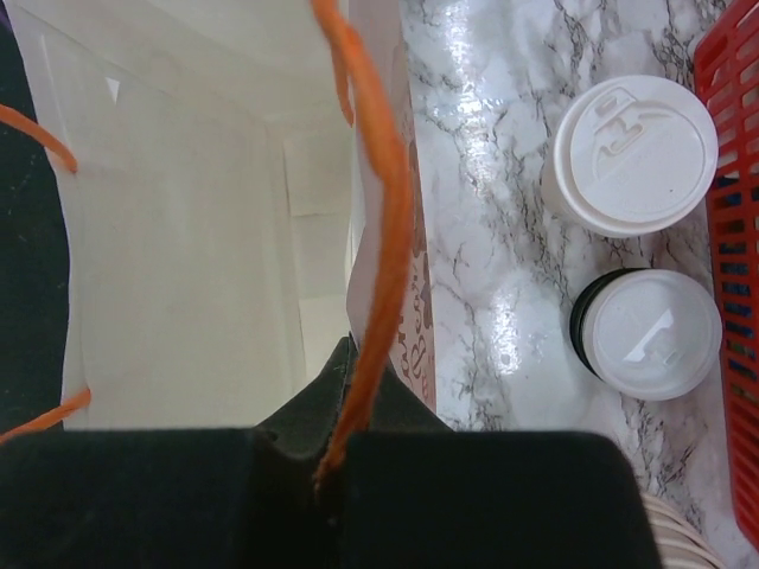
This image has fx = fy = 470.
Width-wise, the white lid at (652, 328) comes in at 10 cm.
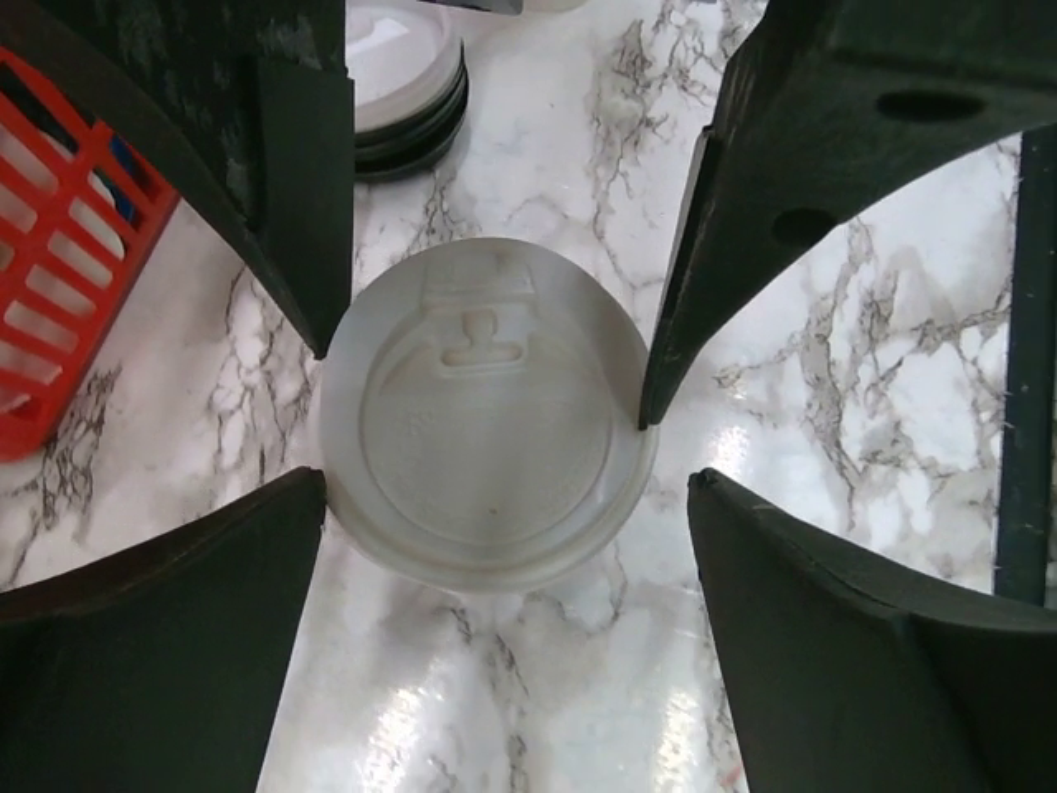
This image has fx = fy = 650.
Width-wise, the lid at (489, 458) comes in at 7 cm.
